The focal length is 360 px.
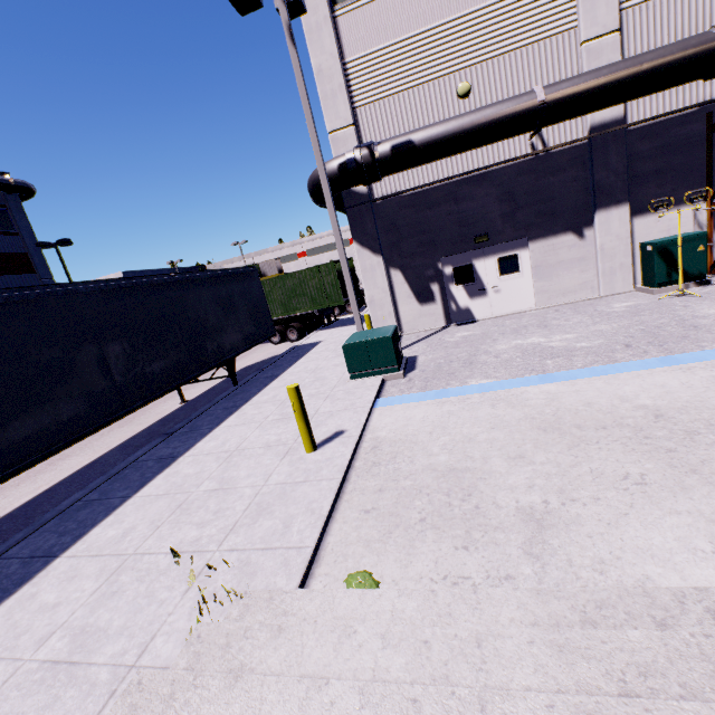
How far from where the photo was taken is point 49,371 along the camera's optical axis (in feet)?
20.7

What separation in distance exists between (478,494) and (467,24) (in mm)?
13856

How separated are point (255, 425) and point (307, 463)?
267 cm

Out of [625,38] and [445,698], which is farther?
[625,38]

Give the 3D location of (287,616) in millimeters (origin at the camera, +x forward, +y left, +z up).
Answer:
(2996, 585, -2167)

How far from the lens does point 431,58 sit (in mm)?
11461

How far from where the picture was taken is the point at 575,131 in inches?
443

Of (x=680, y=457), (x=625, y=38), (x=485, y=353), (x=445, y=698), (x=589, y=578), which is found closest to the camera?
(x=445, y=698)

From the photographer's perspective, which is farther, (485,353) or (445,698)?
(485,353)

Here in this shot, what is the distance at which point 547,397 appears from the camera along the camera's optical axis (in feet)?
20.2

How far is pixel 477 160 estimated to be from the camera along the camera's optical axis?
39.4 feet

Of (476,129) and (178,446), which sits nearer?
(178,446)

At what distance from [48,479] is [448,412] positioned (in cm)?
938

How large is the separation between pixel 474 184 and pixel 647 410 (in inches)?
385

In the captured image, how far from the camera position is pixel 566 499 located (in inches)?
150

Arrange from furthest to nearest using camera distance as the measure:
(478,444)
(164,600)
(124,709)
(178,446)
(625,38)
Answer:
(625,38) → (178,446) → (478,444) → (164,600) → (124,709)

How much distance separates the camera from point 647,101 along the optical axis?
1070 centimetres

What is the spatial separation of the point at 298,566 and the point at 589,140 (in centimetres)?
1397

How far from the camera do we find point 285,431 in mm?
7164

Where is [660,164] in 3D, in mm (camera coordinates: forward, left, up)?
(11055, -9379, 5959)

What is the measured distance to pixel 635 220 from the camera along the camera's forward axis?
1159cm

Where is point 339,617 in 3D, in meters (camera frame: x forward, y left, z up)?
(2.88, 0.15, -2.09)

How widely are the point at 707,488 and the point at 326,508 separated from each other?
4.00m
